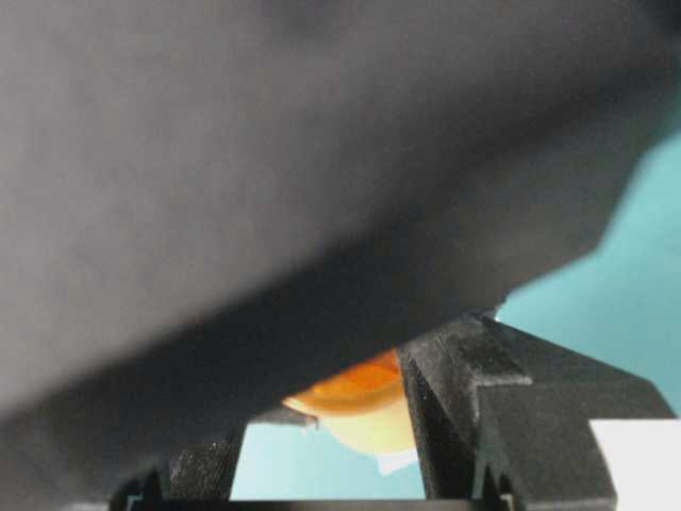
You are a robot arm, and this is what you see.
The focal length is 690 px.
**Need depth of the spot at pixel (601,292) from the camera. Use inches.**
12.2in.

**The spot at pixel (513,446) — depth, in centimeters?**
8.0cm.

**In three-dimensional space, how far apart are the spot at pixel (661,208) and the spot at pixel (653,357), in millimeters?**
69mm.

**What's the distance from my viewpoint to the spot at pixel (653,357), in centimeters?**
29.7cm.

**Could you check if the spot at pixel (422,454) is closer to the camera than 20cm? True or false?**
True.

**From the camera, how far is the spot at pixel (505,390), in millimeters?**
90mm.

